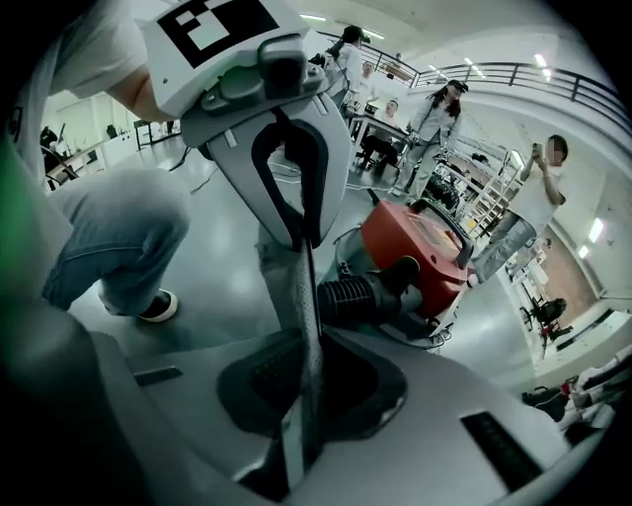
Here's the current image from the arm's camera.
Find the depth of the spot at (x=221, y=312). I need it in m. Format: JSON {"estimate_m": 0.428}
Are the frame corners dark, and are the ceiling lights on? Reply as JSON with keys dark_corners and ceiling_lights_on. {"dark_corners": true, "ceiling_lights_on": true}
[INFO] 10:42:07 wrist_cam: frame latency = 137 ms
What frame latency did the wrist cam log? The wrist cam logged a frame latency of 137 ms.
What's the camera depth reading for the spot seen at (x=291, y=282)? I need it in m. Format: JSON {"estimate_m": 0.132}
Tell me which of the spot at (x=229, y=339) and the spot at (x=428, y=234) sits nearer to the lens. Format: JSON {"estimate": "spot at (x=428, y=234)"}
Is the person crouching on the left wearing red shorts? No, blue jeans.
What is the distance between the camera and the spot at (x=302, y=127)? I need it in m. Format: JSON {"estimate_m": 0.085}
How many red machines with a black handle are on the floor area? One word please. One
